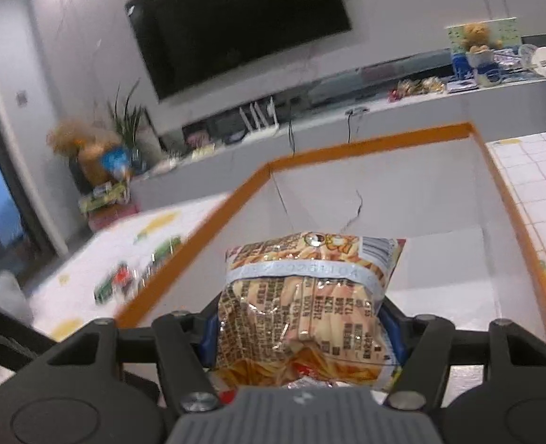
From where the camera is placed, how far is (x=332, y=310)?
98mm

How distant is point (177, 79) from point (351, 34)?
995 millimetres

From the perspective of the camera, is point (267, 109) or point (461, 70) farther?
point (267, 109)

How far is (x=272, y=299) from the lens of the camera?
105 mm

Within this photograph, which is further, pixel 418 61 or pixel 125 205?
pixel 125 205

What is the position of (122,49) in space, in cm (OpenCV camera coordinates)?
(-101.1, -110.7, 198.4)

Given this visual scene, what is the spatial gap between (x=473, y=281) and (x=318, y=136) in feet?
4.703

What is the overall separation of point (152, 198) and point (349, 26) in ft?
4.922

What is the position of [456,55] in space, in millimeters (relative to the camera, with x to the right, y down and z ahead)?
(852, -792, 1385)

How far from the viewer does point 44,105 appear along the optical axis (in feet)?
7.912

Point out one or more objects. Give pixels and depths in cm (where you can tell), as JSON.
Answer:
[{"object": "television", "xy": [239, 0], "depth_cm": 153.0}, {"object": "grey cabinet", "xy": [404, 109], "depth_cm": 139.5}, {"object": "box", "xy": [372, 145]}]

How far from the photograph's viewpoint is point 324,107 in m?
1.780

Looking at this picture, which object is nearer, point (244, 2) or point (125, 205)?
point (244, 2)

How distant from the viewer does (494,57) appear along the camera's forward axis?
48.74 inches

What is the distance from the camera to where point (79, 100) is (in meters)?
2.326

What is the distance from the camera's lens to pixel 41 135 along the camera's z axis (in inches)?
95.03

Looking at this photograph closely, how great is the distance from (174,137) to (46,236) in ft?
4.659

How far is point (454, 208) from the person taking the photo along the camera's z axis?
27.6 centimetres
